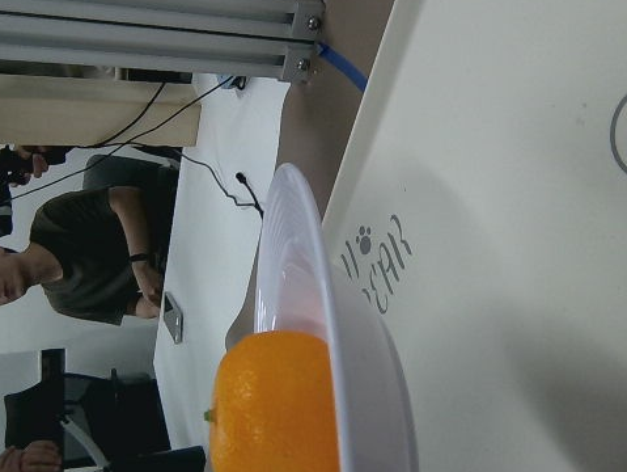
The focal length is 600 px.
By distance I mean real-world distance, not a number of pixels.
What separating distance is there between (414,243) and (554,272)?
0.090 meters

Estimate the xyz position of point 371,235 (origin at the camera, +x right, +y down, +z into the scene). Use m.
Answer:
(0.033, 0.000, 0.346)

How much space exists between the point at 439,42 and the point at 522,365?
15.2 centimetres

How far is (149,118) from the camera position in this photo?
0.847 metres

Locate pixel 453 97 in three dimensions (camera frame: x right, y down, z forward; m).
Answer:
(0.065, -0.064, 0.279)

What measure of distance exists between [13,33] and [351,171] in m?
0.223

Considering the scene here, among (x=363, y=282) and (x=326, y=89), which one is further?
(x=326, y=89)

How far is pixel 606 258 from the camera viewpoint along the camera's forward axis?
0.209m

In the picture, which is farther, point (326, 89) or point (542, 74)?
point (326, 89)

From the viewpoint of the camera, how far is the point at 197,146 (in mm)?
884

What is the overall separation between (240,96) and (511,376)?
543mm

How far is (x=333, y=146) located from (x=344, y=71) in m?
0.049

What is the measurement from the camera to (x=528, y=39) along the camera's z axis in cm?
23.9

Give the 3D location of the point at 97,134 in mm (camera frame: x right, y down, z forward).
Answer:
(-306, -144, 840)

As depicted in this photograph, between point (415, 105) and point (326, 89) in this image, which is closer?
point (415, 105)

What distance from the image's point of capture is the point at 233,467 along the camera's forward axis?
242 millimetres

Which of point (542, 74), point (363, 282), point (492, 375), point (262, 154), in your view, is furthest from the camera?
point (262, 154)

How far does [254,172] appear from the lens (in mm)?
669

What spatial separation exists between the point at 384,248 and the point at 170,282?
73.0 centimetres

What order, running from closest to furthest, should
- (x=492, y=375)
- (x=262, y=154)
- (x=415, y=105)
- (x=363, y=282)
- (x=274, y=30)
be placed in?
(x=492, y=375) < (x=415, y=105) < (x=363, y=282) < (x=274, y=30) < (x=262, y=154)

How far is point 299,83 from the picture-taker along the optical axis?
448 millimetres

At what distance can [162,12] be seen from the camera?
0.377m

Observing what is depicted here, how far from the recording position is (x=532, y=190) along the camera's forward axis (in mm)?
236
